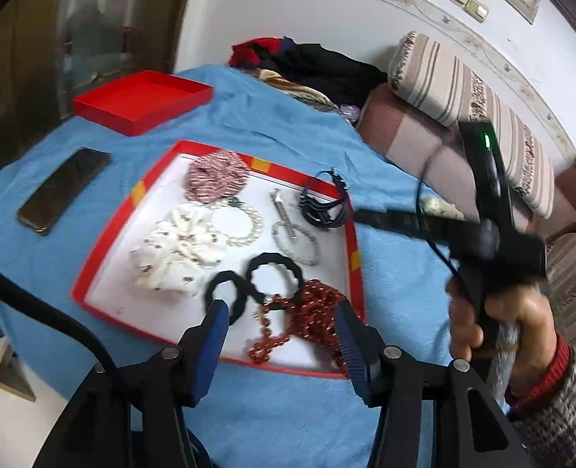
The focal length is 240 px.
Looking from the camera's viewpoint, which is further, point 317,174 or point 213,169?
point 317,174

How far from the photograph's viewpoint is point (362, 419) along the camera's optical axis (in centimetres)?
17.7

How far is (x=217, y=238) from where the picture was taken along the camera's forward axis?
21.7 cm

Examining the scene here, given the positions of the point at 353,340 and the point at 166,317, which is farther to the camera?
the point at 166,317

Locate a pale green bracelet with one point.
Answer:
[304, 251]

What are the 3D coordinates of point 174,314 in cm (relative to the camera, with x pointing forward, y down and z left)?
(18.6, 6.9, 9.8)

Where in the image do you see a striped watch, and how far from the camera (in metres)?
[324,211], 0.317 metres

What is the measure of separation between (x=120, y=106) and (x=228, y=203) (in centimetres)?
37.9

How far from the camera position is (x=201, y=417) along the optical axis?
0.14 m

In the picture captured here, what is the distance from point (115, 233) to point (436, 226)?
27.7cm

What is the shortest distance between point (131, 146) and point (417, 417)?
1.398ft

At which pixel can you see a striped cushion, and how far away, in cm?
(470, 108), 46.6 cm

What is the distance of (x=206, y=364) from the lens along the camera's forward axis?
0.07 meters

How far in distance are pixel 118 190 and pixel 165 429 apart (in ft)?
0.98

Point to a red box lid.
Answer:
(142, 100)

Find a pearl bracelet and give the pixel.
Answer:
(237,225)

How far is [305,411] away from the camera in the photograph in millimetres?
170

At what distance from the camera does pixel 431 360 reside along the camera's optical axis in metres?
0.24

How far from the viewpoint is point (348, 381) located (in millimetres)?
201

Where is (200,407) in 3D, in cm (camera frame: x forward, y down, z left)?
(14.8, 13.7, 6.9)

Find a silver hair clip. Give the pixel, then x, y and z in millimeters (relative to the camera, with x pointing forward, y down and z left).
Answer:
(284, 215), at (308, -24, 4)

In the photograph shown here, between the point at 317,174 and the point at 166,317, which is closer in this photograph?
the point at 166,317

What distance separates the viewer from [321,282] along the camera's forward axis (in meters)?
0.26
